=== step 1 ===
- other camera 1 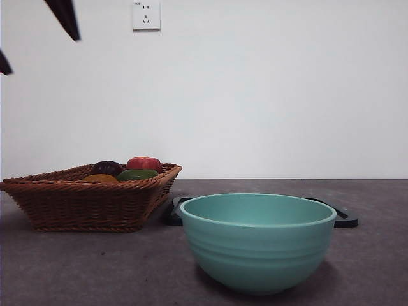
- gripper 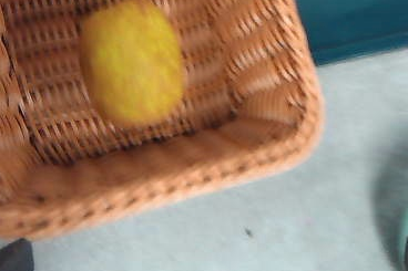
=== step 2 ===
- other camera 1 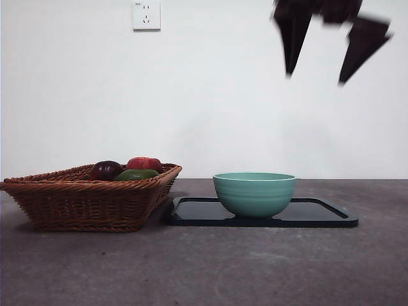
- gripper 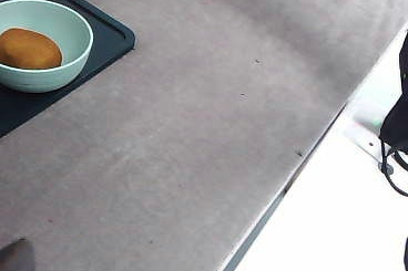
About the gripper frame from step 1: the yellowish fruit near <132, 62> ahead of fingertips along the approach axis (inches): 6
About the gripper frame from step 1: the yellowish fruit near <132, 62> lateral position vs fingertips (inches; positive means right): -2
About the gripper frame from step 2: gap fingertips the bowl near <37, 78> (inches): 17
